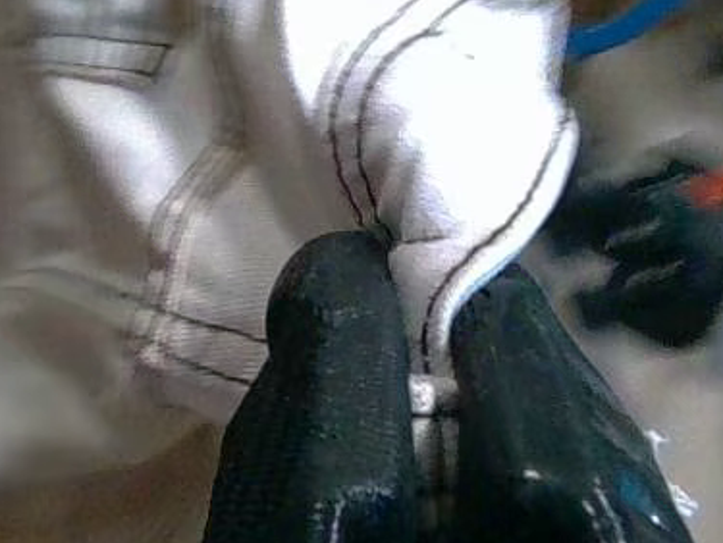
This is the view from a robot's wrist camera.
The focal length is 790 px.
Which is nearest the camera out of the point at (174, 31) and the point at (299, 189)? point at (299, 189)
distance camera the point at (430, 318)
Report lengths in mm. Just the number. 74
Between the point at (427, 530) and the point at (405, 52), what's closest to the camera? point at (427, 530)
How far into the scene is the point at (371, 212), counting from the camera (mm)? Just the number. 91
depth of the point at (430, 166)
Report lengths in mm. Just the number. 84
